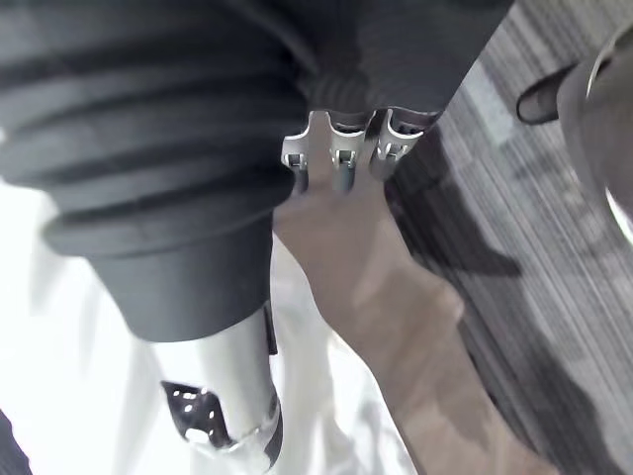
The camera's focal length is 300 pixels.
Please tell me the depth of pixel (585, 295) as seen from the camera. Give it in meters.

0.548

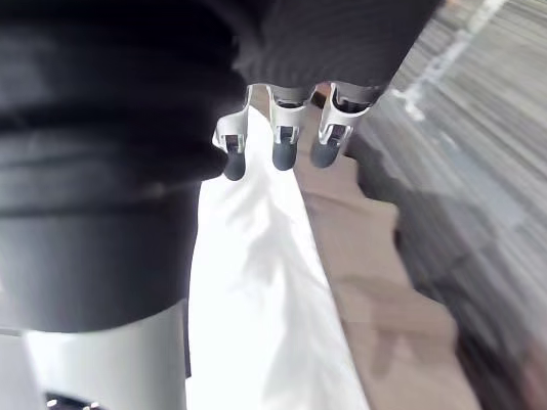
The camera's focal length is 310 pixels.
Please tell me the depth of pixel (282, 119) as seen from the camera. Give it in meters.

0.161

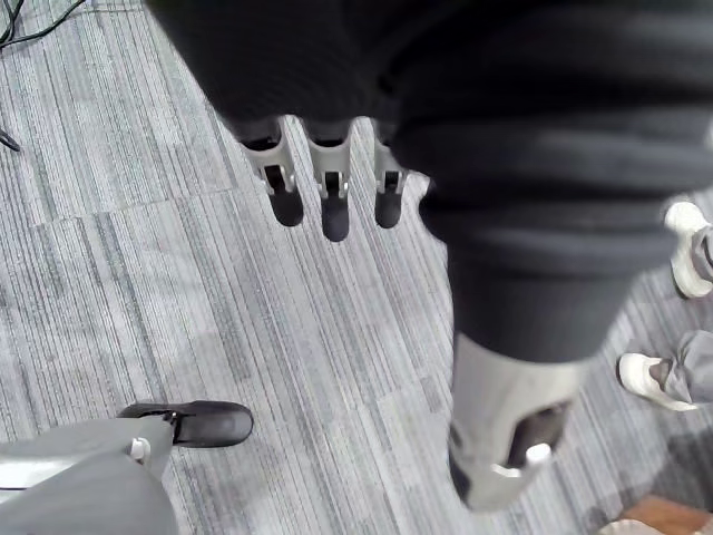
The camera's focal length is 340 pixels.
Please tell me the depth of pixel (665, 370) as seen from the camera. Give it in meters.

0.742

